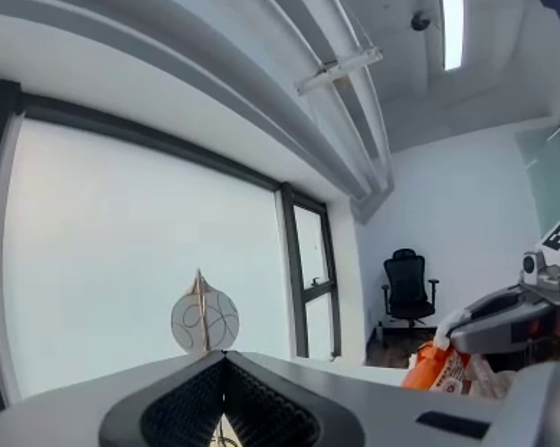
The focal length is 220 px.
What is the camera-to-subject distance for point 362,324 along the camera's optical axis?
2.17 metres

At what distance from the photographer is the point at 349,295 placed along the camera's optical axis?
7.486 feet

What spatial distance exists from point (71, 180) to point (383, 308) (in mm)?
3523

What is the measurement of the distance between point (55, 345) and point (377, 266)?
341.7cm

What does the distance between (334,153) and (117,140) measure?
1620mm

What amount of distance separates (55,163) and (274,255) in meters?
1.33

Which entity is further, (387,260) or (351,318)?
(387,260)

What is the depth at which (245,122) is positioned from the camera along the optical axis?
910mm

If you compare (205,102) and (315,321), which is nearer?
(205,102)

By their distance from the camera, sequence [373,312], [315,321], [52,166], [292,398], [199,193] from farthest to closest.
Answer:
[373,312]
[315,321]
[199,193]
[52,166]
[292,398]

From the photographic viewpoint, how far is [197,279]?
38.6 cm

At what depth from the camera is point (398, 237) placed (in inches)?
118.77

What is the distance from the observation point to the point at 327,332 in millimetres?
2167

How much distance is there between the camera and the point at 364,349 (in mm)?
2128

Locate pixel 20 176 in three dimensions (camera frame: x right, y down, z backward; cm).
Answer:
(-75.0, -17.5, -35.9)

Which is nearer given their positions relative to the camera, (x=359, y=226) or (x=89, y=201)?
(x=89, y=201)

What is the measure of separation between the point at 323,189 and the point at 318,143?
0.45 m

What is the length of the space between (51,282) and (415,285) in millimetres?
3319

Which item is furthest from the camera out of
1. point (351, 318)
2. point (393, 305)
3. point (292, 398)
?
point (393, 305)

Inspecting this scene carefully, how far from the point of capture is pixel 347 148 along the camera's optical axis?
180.9cm

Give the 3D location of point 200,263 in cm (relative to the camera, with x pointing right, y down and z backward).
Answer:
(-35.7, 18.4, -93.6)

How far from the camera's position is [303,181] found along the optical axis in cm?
174.6

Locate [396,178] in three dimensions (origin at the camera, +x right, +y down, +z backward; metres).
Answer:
(1.675, -0.642, -3.106)
